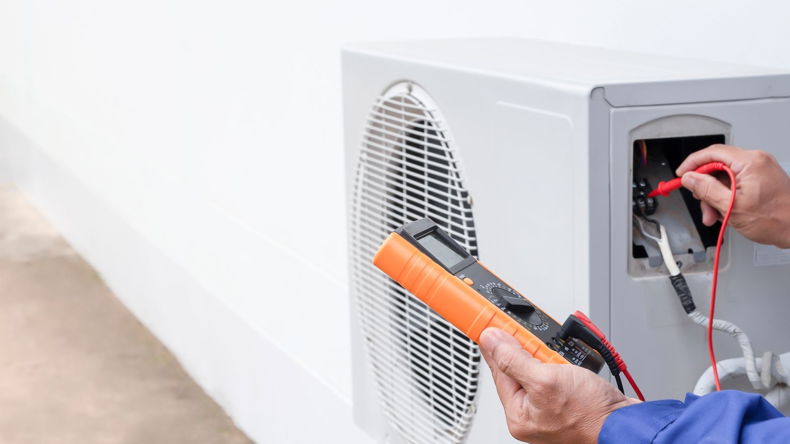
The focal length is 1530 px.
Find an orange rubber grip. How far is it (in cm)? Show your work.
Pixel: (453, 296)
Endpoints: (379, 248), (567, 362)
Span in pixels = sqrt((567 - 379)^2 + (362 - 248)^2) = 220 px
Real span ≈ 18.3 cm
Depth = focal length * real span / span in pixels = 1530 * 18.3 / 220 = 127.3 cm
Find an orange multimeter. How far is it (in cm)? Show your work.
Pixel: (474, 293)
Endpoints: (387, 239), (598, 370)
Span in pixels = sqrt((598 - 387)^2 + (370 - 239)^2) = 248 px
Real span ≈ 20.7 cm
Depth = focal length * real span / span in pixels = 1530 * 20.7 / 248 = 127.7 cm
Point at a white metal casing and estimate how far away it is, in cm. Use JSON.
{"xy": [579, 261], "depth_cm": 130.7}
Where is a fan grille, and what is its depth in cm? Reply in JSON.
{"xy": [387, 309], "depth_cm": 164.8}
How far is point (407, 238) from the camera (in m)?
1.293
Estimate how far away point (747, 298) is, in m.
1.357
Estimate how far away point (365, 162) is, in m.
1.651
